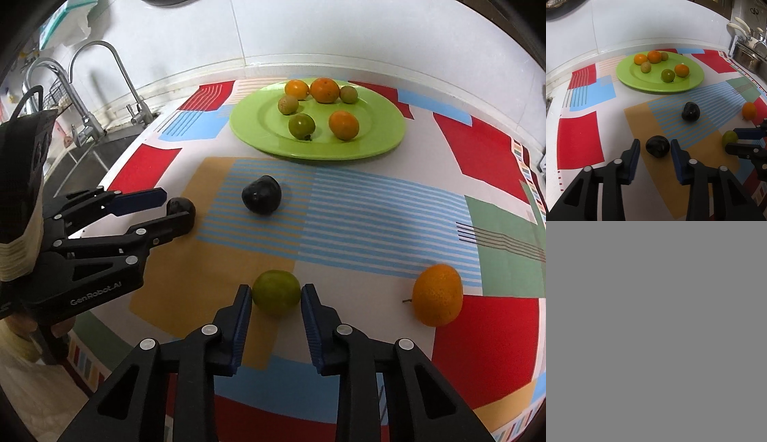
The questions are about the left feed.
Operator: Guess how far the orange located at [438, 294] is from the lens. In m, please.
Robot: around 0.090 meters
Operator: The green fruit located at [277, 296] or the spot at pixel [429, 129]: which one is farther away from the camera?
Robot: the spot at pixel [429, 129]
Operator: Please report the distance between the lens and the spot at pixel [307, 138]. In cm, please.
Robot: around 20.4 centimeters
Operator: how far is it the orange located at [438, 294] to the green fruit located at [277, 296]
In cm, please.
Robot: around 9.4 centimeters
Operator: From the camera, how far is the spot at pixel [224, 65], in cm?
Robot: around 30.2 centimeters
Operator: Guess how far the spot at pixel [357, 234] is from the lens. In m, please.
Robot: around 0.150 meters
